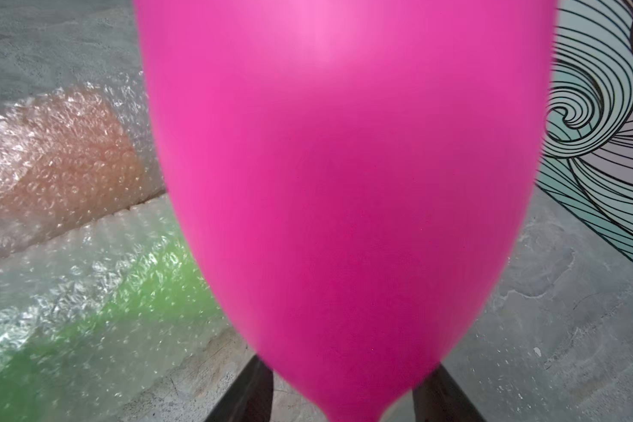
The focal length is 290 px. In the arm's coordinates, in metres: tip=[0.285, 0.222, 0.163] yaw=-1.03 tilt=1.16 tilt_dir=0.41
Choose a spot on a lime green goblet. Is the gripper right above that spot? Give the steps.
Lime green goblet: at (96, 328)
Where the gripper would land: (277, 414)
Error right in the picture ≈ -0.106 m
Error up in the picture ≈ 0.025 m
Picture right, in the arm's axes = (cos(yaw), sin(yaw)) = (cos(-1.03), sin(-1.03)) = (0.515, -0.857)
Picture up, in the arm's axes = (-sin(yaw), cos(yaw)) = (0.857, 0.515)
Move = error right × picture right + error up × picture up = -0.106 × (0.515, -0.857) + 0.025 × (0.857, 0.515) = (-0.033, 0.104) m
Target = tip + move = (0.285, 0.222) + (-0.033, 0.104) = (0.252, 0.326) m
Length of the move = √((-0.033)² + 0.104²) = 0.109 m
Lined up (within 0.02 m)? 0.109 ≥ 0.02, so no
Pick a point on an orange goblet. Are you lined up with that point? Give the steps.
Orange goblet: at (64, 150)
Where the gripper would land: (277, 414)
Error right in the picture ≈ -0.173 m
Error up in the picture ≈ 0.128 m
Picture right, in the arm's axes = (cos(yaw), sin(yaw)) = (cos(-1.03), sin(-1.03)) = (0.515, -0.857)
Picture up, in the arm's axes = (-sin(yaw), cos(yaw)) = (0.857, 0.515)
Move = error right × picture right + error up × picture up = -0.173 × (0.515, -0.857) + 0.128 × (0.857, 0.515) = (0.021, 0.214) m
Target = tip + move = (0.285, 0.222) + (0.021, 0.214) = (0.306, 0.436) m
Length of the move = √(0.021² + 0.214²) = 0.215 m
Lined up (within 0.02 m)? 0.215 ≥ 0.02, so no
